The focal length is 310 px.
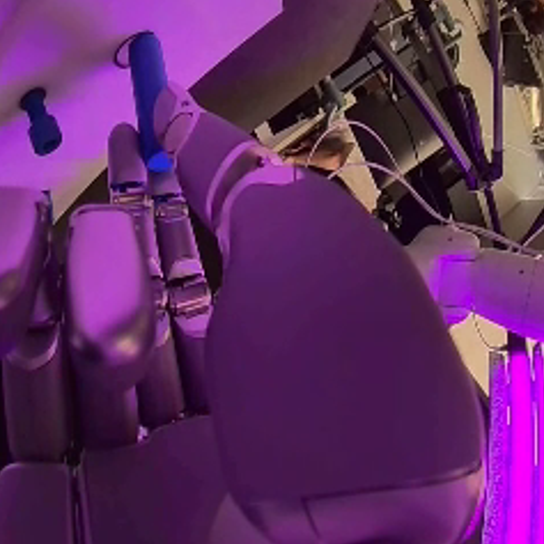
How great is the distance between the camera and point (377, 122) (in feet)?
4.363

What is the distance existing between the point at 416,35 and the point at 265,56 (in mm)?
581

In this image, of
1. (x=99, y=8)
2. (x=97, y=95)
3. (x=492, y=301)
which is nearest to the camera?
(x=99, y=8)

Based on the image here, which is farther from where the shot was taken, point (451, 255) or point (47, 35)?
point (451, 255)

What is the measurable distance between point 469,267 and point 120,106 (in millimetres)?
468

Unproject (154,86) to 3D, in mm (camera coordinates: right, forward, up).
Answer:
(-48, 113, 62)

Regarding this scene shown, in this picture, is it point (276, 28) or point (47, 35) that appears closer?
point (47, 35)

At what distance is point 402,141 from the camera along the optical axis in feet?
4.294

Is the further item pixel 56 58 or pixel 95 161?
pixel 95 161

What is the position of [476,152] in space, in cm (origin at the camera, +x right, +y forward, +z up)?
(43.3, 55.2, 18.7)

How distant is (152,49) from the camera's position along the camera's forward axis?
11.4cm

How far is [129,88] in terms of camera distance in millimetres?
153

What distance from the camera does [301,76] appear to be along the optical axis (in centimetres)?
45.5

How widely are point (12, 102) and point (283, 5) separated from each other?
193 millimetres

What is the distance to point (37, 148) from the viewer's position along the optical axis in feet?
0.315

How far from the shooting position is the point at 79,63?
0.335ft

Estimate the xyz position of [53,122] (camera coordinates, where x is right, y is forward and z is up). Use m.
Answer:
(-0.087, 0.097, 0.047)

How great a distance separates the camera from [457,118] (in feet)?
1.871

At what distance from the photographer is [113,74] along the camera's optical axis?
0.129 metres

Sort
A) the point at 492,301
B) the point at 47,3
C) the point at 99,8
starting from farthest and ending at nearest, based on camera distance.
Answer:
the point at 492,301
the point at 99,8
the point at 47,3

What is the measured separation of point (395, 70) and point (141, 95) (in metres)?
0.548

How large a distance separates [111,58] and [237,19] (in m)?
0.095
